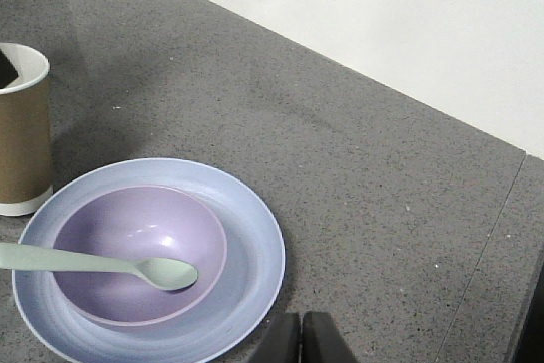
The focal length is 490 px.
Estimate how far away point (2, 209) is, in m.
0.435
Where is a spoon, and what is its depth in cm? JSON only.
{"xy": [168, 275], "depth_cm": 41.6}
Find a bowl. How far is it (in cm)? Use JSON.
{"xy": [135, 221], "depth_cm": 44.2}
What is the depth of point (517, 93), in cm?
59.0
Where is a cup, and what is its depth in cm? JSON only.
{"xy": [17, 145], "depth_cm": 38.6}
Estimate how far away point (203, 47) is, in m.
0.662
